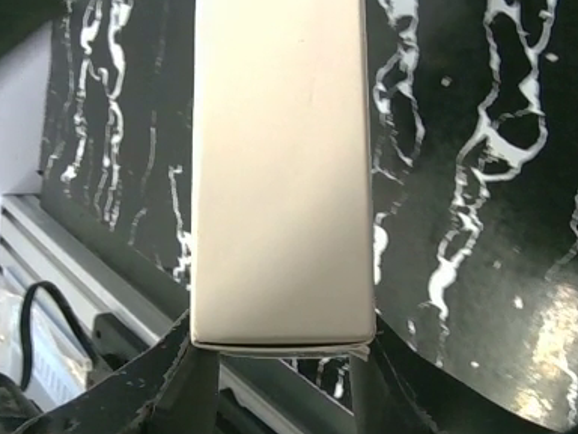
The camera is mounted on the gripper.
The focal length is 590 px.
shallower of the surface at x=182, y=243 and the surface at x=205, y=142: The surface at x=205, y=142
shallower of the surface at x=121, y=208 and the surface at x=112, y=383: The surface at x=112, y=383
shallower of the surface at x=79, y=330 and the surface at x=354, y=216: The surface at x=354, y=216
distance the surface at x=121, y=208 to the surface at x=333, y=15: 30.6 cm
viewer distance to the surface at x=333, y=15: 11.9 cm
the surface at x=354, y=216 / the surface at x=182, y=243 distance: 25.0 cm
